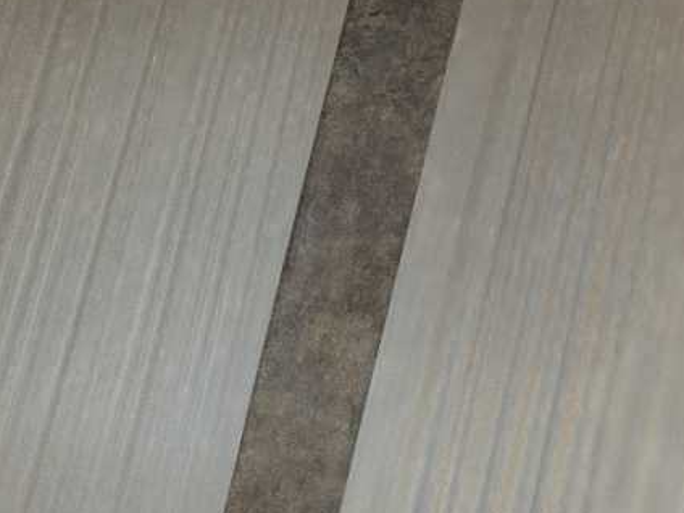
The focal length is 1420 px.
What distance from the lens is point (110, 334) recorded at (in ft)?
37.5

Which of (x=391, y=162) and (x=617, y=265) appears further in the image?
(x=391, y=162)

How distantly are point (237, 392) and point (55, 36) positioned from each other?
12.1 feet

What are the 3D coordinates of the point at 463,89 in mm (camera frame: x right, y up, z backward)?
(980, 1325, -11642)

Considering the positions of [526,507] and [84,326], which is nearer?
[526,507]

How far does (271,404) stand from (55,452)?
5.77ft

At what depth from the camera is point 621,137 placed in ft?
36.6

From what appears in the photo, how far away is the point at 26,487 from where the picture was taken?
432 inches

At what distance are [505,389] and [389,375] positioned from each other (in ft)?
2.93

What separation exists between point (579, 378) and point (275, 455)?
242 centimetres

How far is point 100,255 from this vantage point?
38.6 feet

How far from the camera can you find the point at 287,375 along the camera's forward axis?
441 inches

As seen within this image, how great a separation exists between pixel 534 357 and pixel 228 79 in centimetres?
359

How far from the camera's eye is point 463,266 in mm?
11147

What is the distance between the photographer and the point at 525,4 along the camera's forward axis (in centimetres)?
1185

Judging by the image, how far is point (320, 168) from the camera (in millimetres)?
11813

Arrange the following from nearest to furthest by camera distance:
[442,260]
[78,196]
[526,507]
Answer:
[526,507], [442,260], [78,196]

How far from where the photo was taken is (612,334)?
34.9 feet

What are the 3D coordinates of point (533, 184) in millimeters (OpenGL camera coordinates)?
(1493, 549, -11216)

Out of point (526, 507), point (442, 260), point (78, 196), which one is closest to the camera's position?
point (526, 507)

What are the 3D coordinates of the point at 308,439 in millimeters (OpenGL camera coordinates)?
(-258, -1424, -10960)

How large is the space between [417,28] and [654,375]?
3.64m

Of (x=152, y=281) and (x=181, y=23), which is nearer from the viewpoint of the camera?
(x=152, y=281)
